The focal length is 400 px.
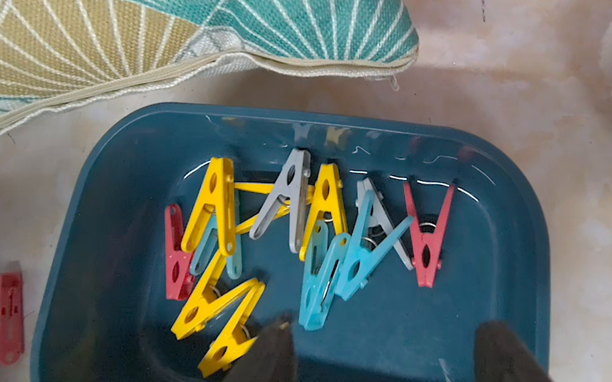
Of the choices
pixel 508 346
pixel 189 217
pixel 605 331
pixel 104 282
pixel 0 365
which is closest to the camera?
pixel 508 346

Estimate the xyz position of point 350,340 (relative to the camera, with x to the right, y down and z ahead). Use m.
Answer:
(0.029, 0.080, 0.250)

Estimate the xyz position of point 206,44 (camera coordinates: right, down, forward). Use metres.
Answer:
(-0.047, -0.067, 0.198)

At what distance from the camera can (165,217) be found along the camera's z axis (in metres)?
0.296

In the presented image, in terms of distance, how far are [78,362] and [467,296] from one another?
215 millimetres

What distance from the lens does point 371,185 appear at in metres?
0.244

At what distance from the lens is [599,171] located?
210mm

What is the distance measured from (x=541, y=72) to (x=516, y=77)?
1.6cm

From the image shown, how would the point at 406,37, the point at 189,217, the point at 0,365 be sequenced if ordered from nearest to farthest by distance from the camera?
1. the point at 406,37
2. the point at 189,217
3. the point at 0,365

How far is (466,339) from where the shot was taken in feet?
0.744

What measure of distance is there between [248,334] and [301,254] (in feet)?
0.183

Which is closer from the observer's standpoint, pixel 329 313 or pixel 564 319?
pixel 564 319

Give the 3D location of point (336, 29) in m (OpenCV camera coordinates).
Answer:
(0.014, -0.067, 0.172)

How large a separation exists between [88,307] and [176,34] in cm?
15.7

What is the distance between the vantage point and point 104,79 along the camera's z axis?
0.739ft

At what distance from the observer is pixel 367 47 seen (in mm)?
173

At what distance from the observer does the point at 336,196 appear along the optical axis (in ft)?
0.823

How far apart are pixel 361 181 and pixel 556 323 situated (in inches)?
5.23

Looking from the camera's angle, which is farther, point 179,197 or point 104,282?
point 179,197

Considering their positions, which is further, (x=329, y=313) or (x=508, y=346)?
(x=329, y=313)

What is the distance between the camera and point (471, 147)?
0.176 m

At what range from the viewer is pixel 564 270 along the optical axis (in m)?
0.214

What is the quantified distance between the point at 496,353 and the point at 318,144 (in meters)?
0.168
